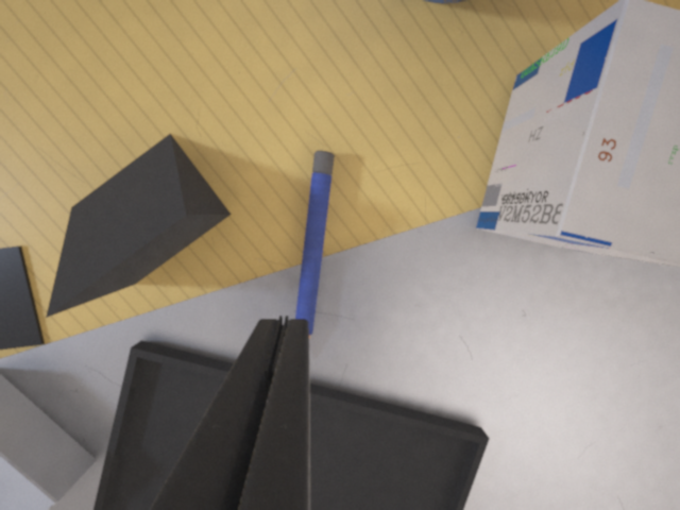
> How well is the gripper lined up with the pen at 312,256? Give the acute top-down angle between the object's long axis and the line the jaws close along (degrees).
83 degrees
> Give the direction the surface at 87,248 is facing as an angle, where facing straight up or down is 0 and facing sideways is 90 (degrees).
49 degrees
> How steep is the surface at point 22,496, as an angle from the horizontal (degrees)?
0 degrees
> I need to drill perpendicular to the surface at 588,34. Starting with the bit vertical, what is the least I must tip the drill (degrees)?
90 degrees
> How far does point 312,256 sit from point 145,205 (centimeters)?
7.9 cm
